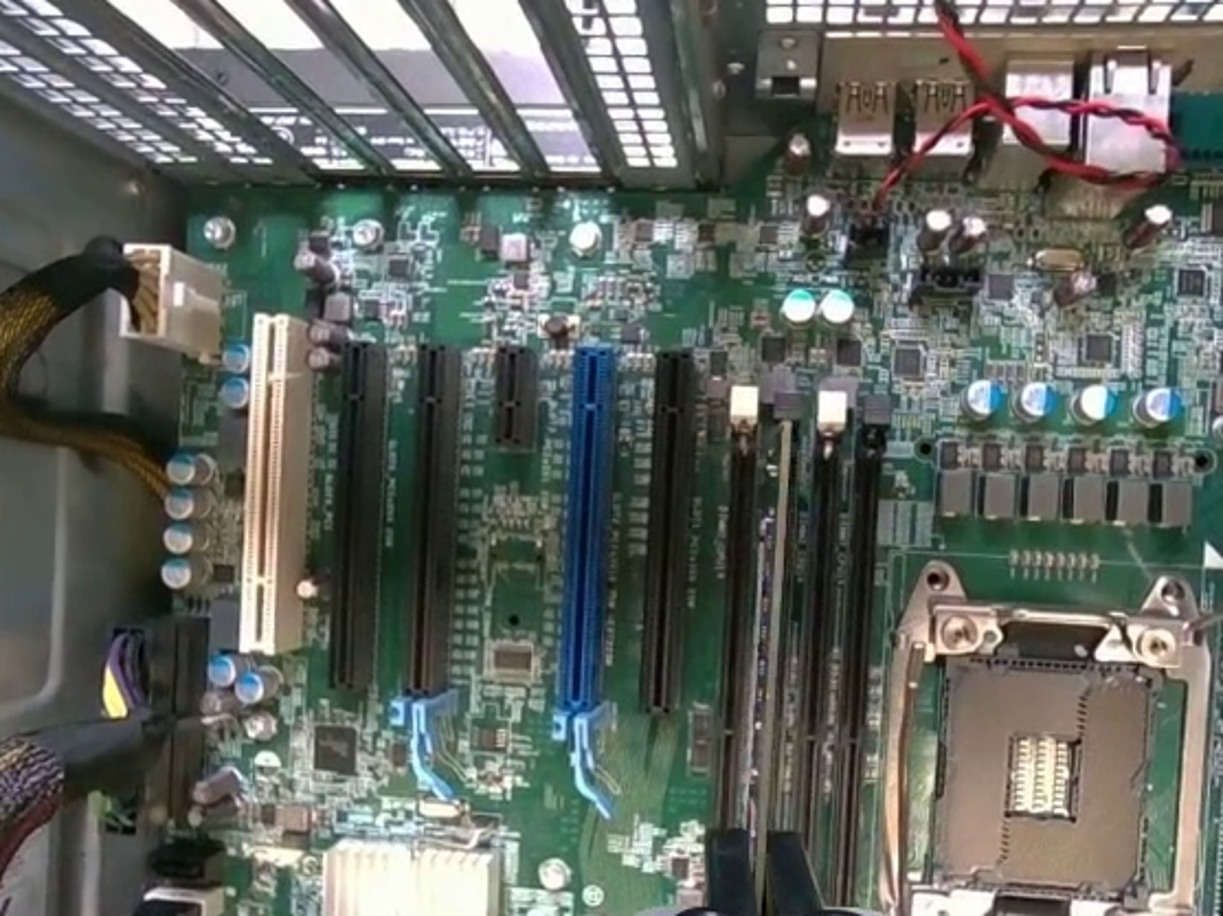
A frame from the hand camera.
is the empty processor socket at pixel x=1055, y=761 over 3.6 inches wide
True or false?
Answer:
False
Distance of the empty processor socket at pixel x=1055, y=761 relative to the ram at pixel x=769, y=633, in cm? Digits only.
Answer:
7.8
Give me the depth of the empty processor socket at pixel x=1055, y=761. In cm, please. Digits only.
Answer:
21.4
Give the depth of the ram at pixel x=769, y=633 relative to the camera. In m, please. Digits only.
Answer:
0.216
